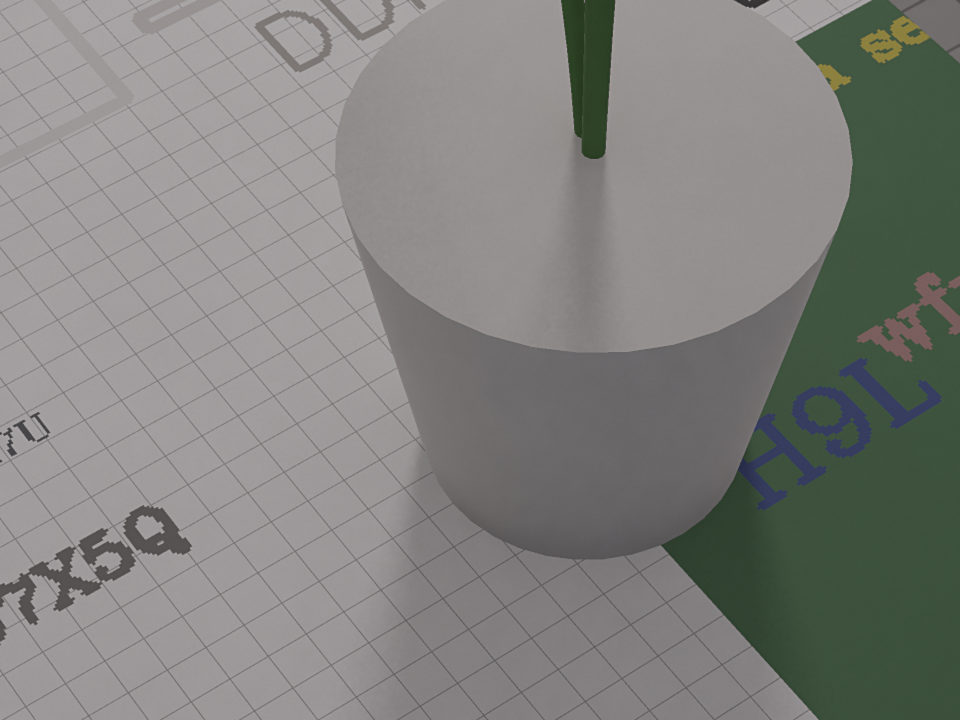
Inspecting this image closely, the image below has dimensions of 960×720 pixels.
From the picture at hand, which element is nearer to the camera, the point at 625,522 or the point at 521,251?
the point at 521,251

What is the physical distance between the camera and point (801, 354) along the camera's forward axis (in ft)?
1.82

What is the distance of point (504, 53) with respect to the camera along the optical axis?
0.50 metres

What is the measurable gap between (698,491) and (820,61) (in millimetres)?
129

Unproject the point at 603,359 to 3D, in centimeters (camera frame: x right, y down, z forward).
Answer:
(2.0, 0.0, 45.7)

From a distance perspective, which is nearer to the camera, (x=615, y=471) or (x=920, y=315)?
(x=615, y=471)

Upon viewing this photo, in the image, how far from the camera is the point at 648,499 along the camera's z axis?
50.7 centimetres

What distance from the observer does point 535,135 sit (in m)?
0.48

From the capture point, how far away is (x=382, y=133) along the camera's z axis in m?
0.48

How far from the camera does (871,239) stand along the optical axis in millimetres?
573

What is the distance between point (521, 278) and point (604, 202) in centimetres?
2.2

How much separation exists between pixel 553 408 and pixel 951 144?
15.3cm

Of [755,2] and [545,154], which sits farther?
[755,2]

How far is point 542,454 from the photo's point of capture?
1.605ft

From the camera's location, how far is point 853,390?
1.802 feet

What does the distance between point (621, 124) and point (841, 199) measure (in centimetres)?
4.0

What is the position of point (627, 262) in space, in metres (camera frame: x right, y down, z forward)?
(0.024, -0.016, 0.466)

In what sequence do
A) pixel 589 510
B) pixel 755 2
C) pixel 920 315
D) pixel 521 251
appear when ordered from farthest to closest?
pixel 755 2 > pixel 920 315 > pixel 589 510 > pixel 521 251

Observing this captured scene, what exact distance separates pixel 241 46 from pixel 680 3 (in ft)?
0.45

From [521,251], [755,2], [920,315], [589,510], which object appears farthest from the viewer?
[755,2]

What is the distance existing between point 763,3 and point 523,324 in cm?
18.0

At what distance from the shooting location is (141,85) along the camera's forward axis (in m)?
0.60

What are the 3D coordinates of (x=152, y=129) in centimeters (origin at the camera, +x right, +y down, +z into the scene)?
(-6.9, -4.8, 59.3)
